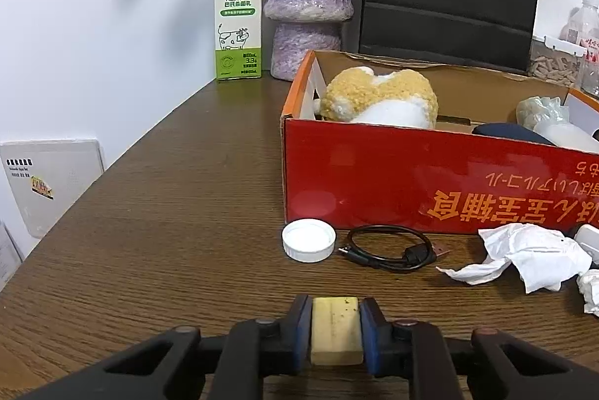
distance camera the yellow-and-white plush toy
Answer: The depth is 0.263 meters.
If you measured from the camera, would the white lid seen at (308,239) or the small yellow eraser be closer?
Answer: The small yellow eraser is in front.
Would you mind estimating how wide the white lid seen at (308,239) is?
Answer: Roughly 0.029 meters.
